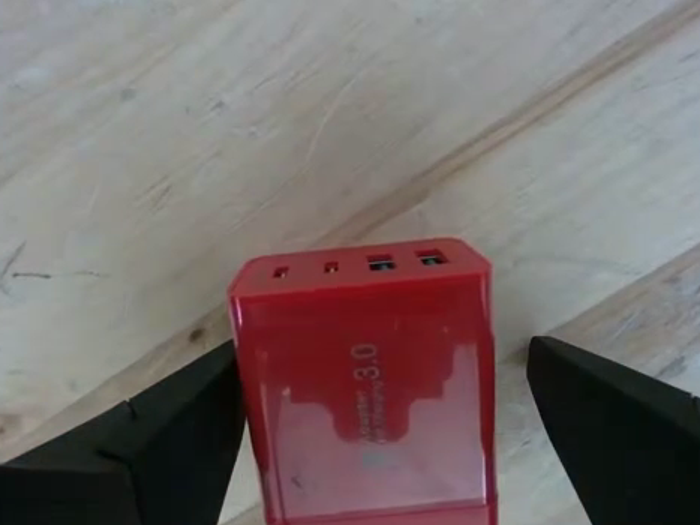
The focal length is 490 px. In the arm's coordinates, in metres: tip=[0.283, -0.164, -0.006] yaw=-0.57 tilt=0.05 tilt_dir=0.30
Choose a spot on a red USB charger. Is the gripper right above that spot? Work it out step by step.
Red USB charger: at (364, 387)
Spot straight below the gripper: (387, 353)
Error right in the picture ≈ -0.008 m
Error up in the picture ≈ 0.005 m (measured in the arm's xy plane; from this camera angle, the point appears below the landing spot)
Picture right, in the arm's axes = (cos(yaw), sin(yaw)) = (cos(-0.57), sin(-0.57)) = (0.842, -0.540)
Picture up, in the arm's axes = (-sin(yaw), cos(yaw)) = (0.540, 0.842)
Move = error right × picture right + error up × picture up = -0.008 × (0.842, -0.540) + 0.005 × (0.540, 0.842) = (-0.004, 0.009) m
Target = tip + move = (0.283, -0.164) + (-0.004, 0.009) = (0.279, -0.155) m
Distance to move = √((-0.004)² + 0.009²) = 0.010 m
Lined up (within 0.02 m)? 0.010 < 0.02, so yes
